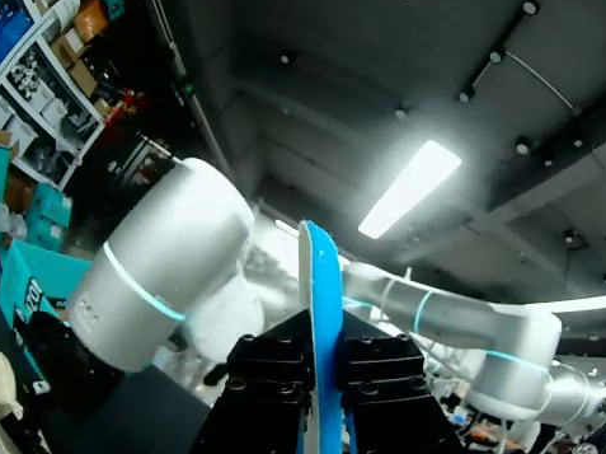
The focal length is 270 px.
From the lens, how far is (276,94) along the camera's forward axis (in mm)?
2843

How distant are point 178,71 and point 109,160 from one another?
1.670 meters

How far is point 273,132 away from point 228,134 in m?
0.676

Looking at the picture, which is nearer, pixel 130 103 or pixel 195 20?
pixel 195 20

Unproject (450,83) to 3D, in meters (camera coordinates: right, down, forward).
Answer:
(1.131, -1.119, 1.643)

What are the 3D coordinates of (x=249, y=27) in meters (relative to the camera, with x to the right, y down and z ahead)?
(-0.602, -2.047, 2.183)

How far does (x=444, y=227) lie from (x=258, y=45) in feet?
10.190

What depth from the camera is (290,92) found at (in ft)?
9.124

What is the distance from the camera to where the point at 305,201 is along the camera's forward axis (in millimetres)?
5255

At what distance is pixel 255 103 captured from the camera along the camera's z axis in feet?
10.972

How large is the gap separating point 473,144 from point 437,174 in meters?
0.504

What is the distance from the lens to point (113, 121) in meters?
2.812

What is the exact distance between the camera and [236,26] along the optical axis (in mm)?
2230

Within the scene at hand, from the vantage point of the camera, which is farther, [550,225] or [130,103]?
[130,103]

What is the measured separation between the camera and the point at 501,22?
3.074 ft

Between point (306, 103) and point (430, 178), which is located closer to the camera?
point (430, 178)

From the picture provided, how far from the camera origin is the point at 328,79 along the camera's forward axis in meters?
2.364

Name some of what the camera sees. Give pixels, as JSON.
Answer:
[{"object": "insole", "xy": [320, 326]}]
